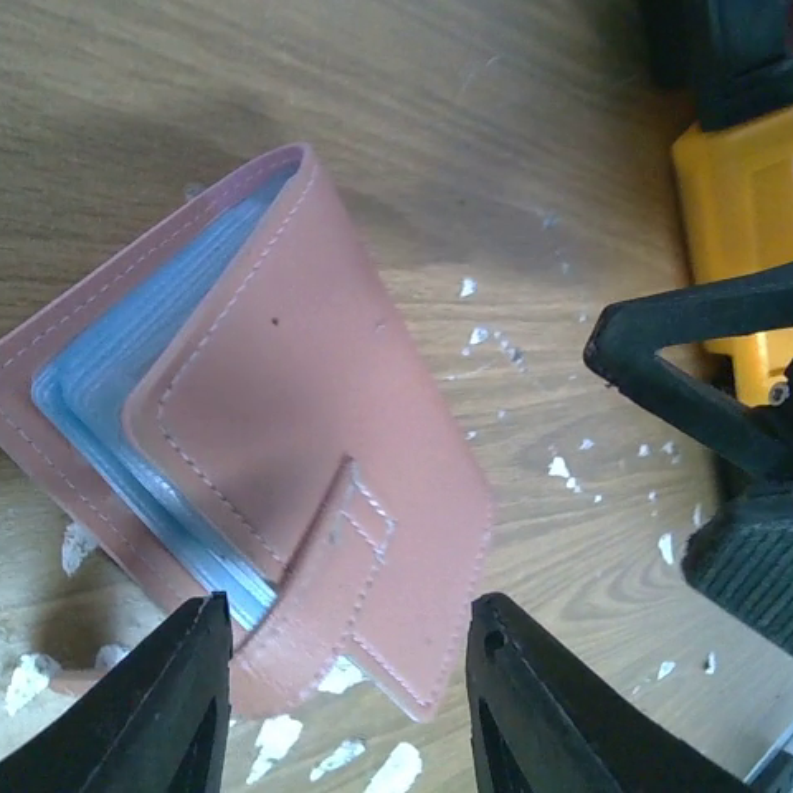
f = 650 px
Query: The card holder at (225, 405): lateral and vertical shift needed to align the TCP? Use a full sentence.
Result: The in-plane displacement between the gripper axis and the card holder amounts to 1.9 cm to the left and 2.9 cm up.
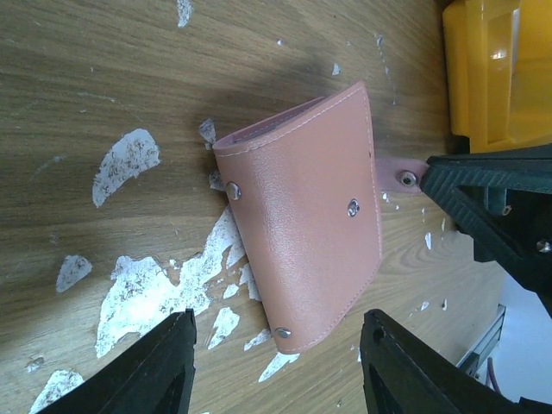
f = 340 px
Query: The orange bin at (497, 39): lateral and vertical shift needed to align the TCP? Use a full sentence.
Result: The in-plane displacement between the gripper axis and the orange bin amounts to 13.9 cm to the right and 7.9 cm up.
